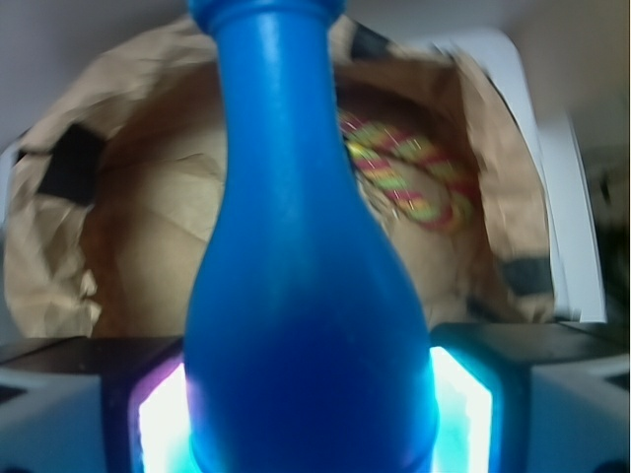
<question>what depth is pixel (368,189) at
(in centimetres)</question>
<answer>approximately 24.6 centimetres</answer>
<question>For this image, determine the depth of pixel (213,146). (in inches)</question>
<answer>approximately 9.3 inches</answer>
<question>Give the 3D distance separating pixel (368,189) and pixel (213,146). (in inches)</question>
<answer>approximately 4.7 inches</answer>
